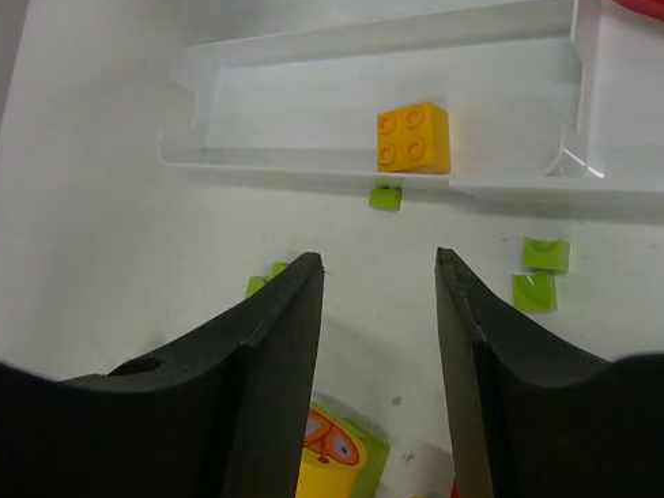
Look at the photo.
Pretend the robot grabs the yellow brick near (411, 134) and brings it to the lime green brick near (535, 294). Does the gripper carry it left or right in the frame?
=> right
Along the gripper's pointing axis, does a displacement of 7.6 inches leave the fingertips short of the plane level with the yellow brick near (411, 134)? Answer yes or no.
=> no
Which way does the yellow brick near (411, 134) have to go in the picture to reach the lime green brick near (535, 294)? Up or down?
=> down
